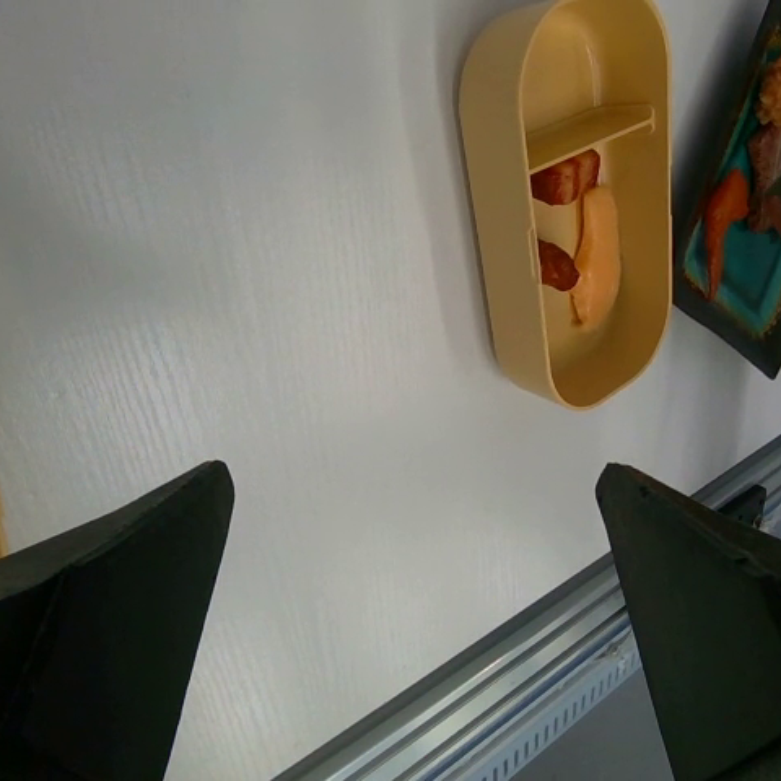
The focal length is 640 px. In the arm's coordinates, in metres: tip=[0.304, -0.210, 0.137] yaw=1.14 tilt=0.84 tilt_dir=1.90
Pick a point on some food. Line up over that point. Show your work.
Food: at (560, 275)
Spot straight below the gripper: (214, 360)
Error right in the picture ≈ 0.172 m
Error up in the picture ≈ 0.022 m
Picture right, in the arm's axes = (cos(yaw), sin(yaw)) = (cos(1.14), sin(1.14)) = (0.418, 0.909)
Picture up, in the arm's axes = (-sin(yaw), cos(yaw)) = (-0.909, 0.418)
Move = error right × picture right + error up × picture up = 0.172 × (0.418, 0.909) + 0.022 × (-0.909, 0.418) = (0.052, 0.166) m
Goal = tip + move = (0.304, -0.210) + (0.052, 0.166) = (0.356, -0.044) m
Length of the move = √(0.052² + 0.166²) = 0.174 m
Lined up before the move (within 0.02 m)? 0.174 ≥ 0.02, so no
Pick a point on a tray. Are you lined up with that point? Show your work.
Tray: at (567, 77)
Spot straight below the gripper: (214, 360)
Error right in the picture ≈ 0.181 m
Error up in the picture ≈ 0.115 m
Picture right, in the arm's axes = (cos(yaw), sin(yaw)) = (cos(1.14), sin(1.14)) = (0.418, 0.909)
Picture up, in the arm's axes = (-sin(yaw), cos(yaw)) = (-0.909, 0.418)
Move = error right × picture right + error up × picture up = 0.181 × (0.418, 0.909) + 0.115 × (-0.909, 0.418) = (-0.029, 0.213) m
Goal = tip + move = (0.304, -0.210) + (-0.029, 0.213) = (0.275, 0.003) m
Length of the move = √((-0.029)² + 0.213²) = 0.215 m
Lined up (within 0.02 m)? 0.215 ≥ 0.02, so no
